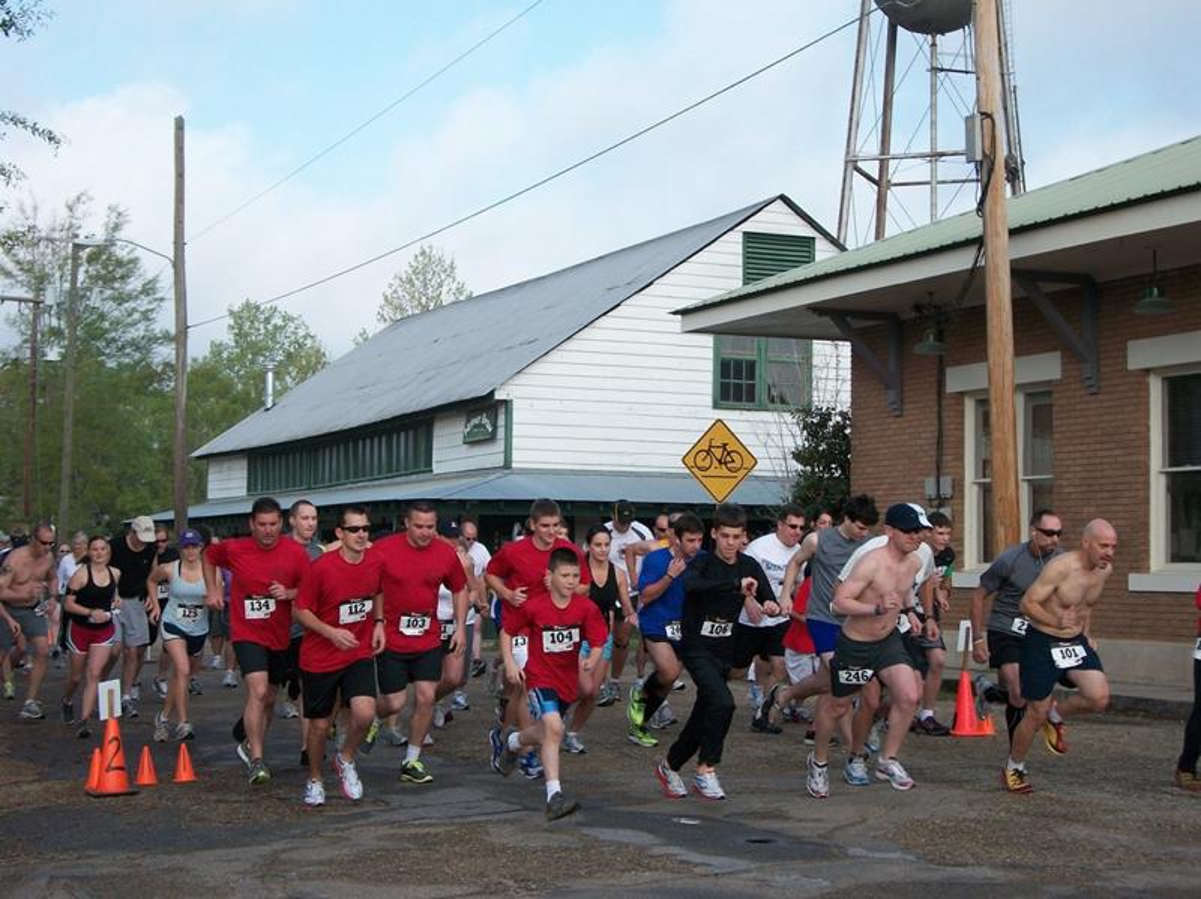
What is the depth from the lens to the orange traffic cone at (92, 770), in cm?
1158.6
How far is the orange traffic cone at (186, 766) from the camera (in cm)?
1232.0
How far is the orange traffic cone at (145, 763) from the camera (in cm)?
1218.8
